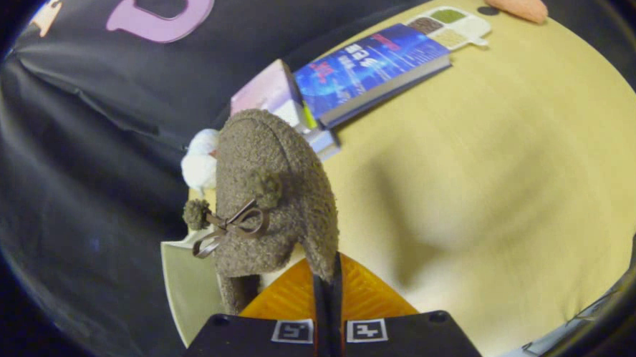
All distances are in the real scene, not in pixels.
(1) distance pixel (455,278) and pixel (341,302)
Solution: ~8.8 in
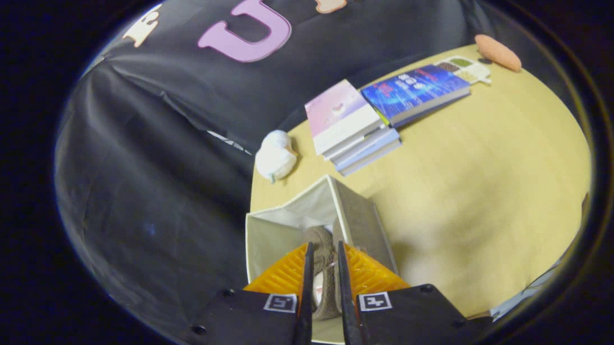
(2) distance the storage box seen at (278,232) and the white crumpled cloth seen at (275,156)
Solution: ~10.2 in
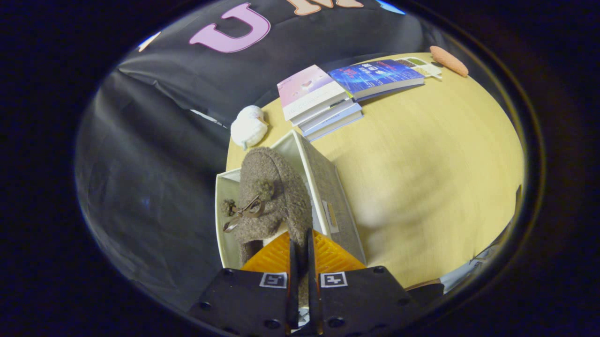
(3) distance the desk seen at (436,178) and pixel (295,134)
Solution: ~10.9 in
